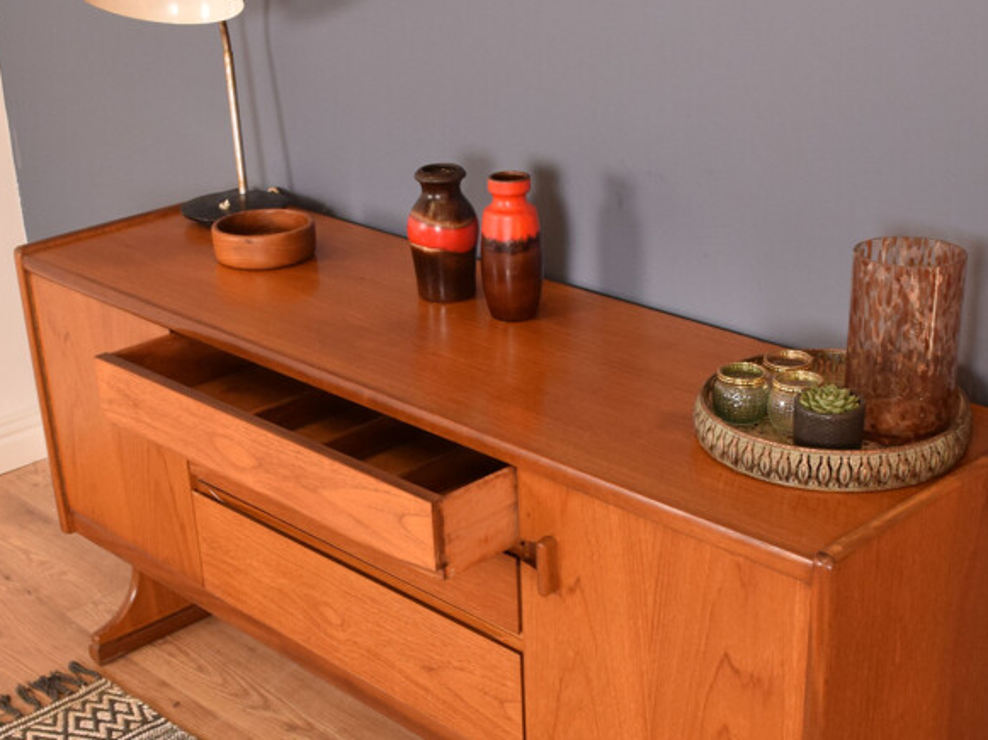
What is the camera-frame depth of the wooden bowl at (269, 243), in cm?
204.3
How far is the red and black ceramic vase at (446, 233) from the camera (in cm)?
181.4
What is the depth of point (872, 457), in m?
1.35
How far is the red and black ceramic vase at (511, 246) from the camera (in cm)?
173.7
